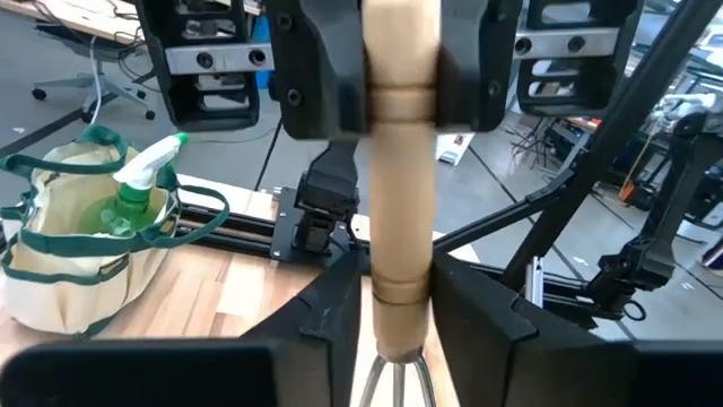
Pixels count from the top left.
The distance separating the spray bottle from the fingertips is 40.8 cm.
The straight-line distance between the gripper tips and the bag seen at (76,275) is 32.7 cm.
